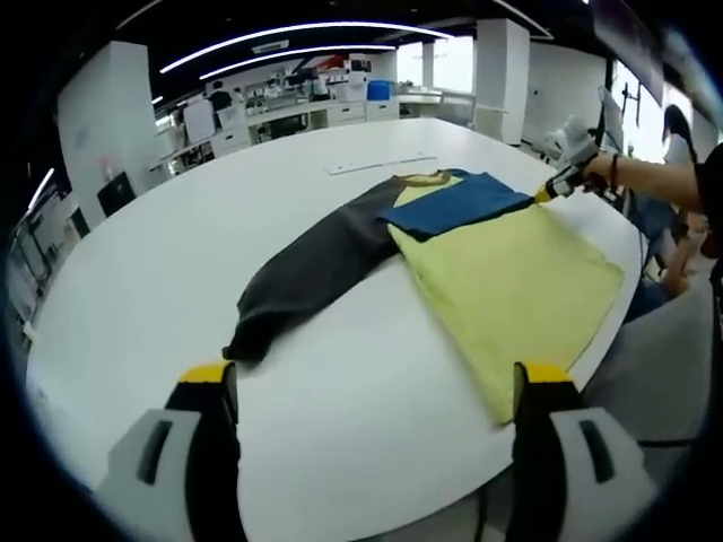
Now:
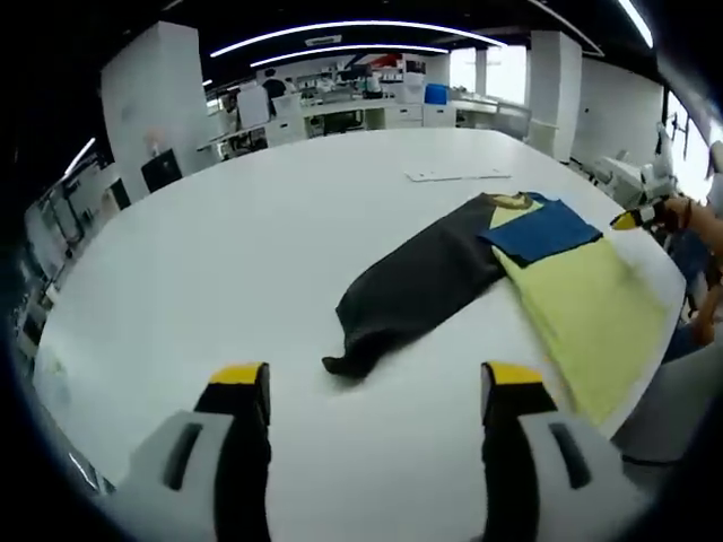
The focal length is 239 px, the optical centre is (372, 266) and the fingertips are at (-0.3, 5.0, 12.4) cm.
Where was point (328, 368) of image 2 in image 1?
[226, 356]
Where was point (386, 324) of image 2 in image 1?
[275, 309]
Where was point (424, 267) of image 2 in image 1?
[317, 252]
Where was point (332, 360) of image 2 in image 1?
[227, 349]
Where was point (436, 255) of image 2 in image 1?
[328, 240]
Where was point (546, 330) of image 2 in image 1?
[440, 302]
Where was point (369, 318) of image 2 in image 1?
[258, 307]
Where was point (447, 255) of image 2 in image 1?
[339, 238]
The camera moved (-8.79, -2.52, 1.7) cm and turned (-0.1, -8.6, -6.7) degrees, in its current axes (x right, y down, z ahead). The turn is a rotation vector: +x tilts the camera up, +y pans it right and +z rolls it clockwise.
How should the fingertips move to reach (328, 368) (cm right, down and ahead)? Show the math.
In image 1: (226, 356)
Lens distortion: too large to triangulate
Depth by eye ~ 20.4 cm
Right of the camera ~ -4.1 cm
Down from the camera ~ 9.4 cm
Offset = (right, down, depth) - fingertips = (-4.1, 9.4, 20.4) - (-0.3, 5.0, 12.4) = (-3.8, 4.4, 8.0) cm
Would the fingertips close on that exact spot? no
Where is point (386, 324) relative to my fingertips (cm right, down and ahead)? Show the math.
In image 1: (275, 309)
Lens distortion: too large to triangulate
Depth by eye ~ 23.6 cm
Right of the camera ~ 1.5 cm
Down from the camera ~ 5.9 cm
Offset = (right, down, depth) - fingertips = (1.5, 5.9, 23.6) - (-0.3, 5.0, 12.4) = (1.8, 0.9, 11.2) cm
Would the fingertips close on that exact spot? no
